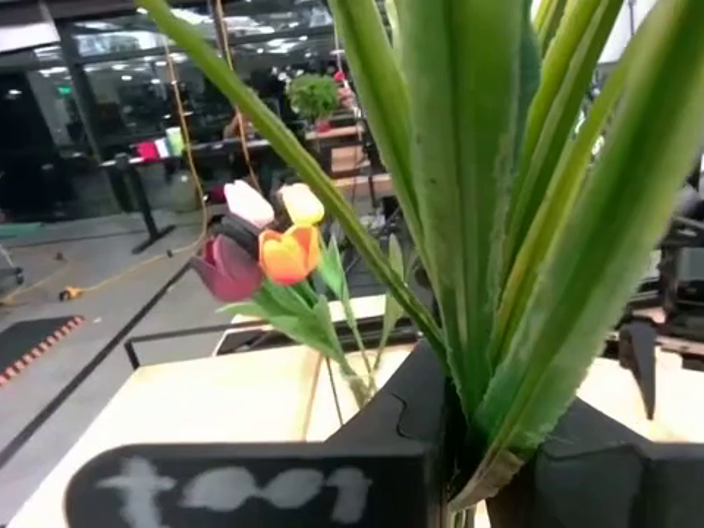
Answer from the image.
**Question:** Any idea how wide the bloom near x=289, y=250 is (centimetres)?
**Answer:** 4.0 cm

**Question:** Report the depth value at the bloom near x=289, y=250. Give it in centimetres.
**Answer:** 33.0 cm

